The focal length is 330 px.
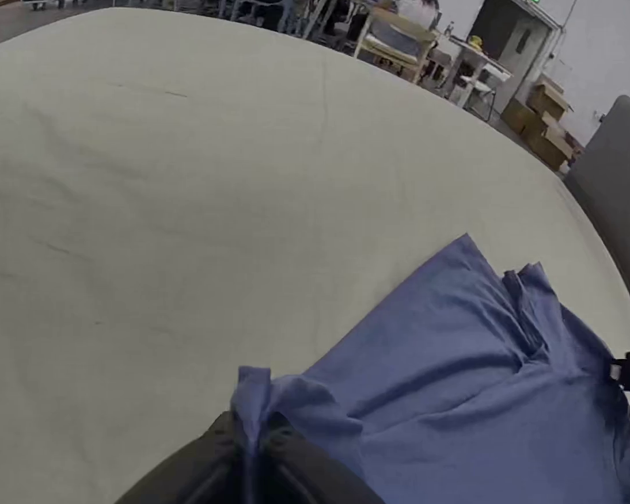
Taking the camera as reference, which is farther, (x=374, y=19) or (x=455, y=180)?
(x=374, y=19)

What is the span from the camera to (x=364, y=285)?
12.10 inches

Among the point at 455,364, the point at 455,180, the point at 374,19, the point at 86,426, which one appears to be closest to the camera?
the point at 86,426

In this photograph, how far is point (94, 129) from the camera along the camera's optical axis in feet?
1.078

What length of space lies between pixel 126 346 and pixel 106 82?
0.472 m

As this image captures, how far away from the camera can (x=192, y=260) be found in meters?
0.255

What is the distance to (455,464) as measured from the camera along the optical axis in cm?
17.4

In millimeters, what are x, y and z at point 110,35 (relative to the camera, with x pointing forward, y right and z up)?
(615, -494, 584)

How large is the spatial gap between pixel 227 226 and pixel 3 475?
0.269 metres

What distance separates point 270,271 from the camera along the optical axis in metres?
0.277

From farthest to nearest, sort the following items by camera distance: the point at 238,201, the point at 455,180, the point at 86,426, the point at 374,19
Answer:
the point at 374,19 → the point at 455,180 → the point at 238,201 → the point at 86,426

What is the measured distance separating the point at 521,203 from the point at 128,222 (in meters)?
0.753

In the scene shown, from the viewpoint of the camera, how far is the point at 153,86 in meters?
0.449

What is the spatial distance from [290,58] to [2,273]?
32.22 inches

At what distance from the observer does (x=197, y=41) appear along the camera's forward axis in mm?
692

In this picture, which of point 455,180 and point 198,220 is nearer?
point 198,220

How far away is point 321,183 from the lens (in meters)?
0.394

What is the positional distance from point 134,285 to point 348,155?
35.4cm

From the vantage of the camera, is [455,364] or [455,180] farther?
[455,180]

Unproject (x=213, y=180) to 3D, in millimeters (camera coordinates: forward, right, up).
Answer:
(331, -106, 78)

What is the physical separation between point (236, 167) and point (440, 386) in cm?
30.1

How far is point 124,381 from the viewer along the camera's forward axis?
174mm

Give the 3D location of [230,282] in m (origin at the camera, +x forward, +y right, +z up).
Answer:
(0.255, -0.067, -0.025)
